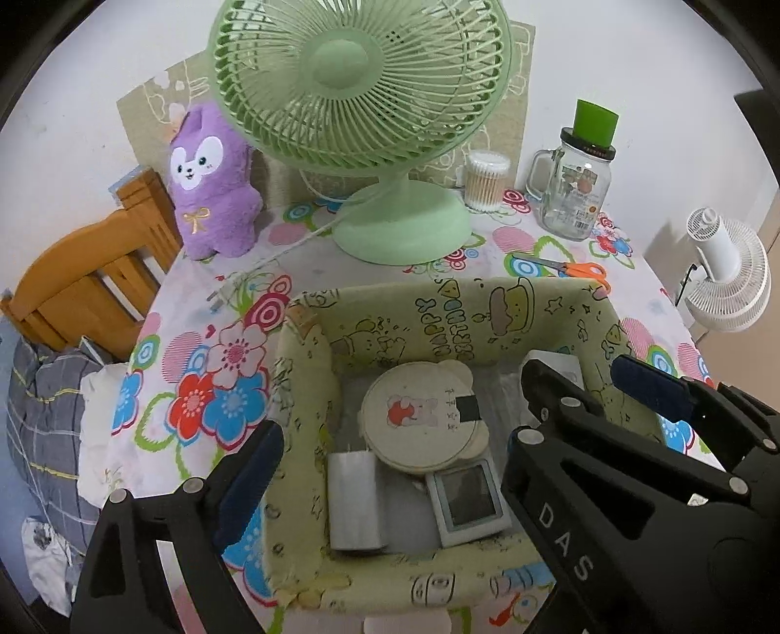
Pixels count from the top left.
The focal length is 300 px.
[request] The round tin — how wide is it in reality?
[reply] Just about 3.0 inches.
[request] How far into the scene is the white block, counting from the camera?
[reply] 5.6 inches from the camera.
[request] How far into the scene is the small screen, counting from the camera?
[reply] Approximately 6.1 inches.
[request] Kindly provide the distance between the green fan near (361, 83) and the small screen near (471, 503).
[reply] 10.3 inches or so.
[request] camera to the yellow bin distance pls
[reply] 6.8 inches or so.
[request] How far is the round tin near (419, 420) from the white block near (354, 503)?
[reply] ~2.5 inches
